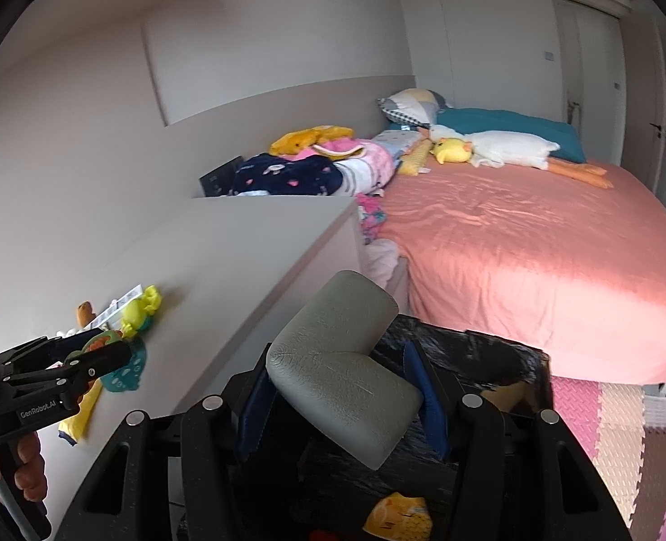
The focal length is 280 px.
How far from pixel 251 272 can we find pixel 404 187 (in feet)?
3.001

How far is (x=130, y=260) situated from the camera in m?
0.461

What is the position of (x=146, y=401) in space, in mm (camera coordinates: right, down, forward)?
(-185, 125, 203)

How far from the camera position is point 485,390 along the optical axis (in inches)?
12.17

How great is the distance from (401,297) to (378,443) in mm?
760

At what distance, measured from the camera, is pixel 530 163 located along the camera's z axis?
109.7 centimetres

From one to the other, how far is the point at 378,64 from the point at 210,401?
6.840 feet

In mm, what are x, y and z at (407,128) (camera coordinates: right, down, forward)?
(491, -957, 1647)

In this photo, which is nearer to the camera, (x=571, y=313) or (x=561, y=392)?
(x=571, y=313)

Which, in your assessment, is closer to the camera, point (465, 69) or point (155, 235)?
point (155, 235)

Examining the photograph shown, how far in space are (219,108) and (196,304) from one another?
657 mm

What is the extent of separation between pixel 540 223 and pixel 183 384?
1038 mm

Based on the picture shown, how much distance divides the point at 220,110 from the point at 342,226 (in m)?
0.596

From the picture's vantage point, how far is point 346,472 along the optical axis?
0.354 m

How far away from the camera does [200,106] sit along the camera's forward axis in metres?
0.612

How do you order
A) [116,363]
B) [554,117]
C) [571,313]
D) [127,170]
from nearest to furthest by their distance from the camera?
[116,363] < [127,170] < [571,313] < [554,117]

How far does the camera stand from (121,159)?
466 millimetres

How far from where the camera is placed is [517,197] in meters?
0.906

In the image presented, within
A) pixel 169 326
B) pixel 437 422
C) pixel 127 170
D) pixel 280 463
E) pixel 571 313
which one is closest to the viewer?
pixel 437 422

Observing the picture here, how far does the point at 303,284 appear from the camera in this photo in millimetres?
350

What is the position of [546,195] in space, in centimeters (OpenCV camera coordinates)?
(89.1, -32.6, 87.9)

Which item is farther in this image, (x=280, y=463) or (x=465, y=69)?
(x=465, y=69)

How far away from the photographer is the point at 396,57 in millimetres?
1778
